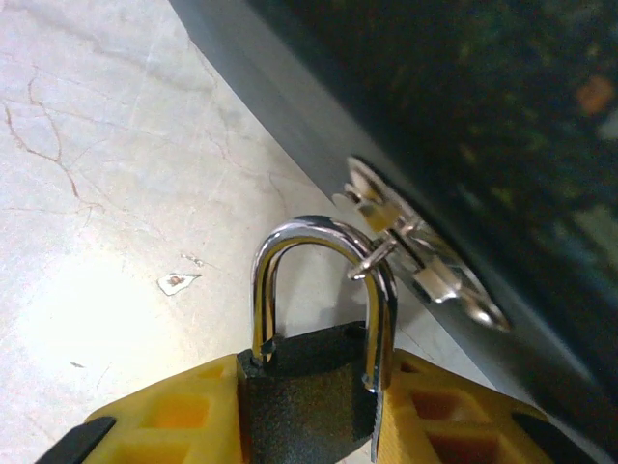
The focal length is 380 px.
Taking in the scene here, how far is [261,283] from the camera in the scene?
8.5 centimetres

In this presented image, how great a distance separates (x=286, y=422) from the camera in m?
0.08

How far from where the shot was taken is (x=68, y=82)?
0.11 metres

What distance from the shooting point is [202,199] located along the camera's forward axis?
105mm

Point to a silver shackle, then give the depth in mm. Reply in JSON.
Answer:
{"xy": [319, 238], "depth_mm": 74}

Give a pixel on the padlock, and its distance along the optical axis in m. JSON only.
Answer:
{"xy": [309, 387], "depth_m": 0.078}

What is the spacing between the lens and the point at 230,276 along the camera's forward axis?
10.4 cm

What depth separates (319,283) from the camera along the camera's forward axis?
10.3cm

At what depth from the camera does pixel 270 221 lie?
0.342 ft

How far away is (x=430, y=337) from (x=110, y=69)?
11.7cm

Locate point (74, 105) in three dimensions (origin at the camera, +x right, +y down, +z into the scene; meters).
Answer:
(-0.066, -0.037, 0.108)

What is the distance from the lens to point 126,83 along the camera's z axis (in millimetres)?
108

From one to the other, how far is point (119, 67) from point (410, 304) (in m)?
0.11

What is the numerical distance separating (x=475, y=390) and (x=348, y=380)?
2.5 centimetres

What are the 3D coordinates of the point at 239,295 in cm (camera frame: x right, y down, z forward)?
(-1.8, 1.7, 10.4)

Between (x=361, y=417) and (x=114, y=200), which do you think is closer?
(x=361, y=417)

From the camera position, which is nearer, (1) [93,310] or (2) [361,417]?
(2) [361,417]

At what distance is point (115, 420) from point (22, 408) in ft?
0.21
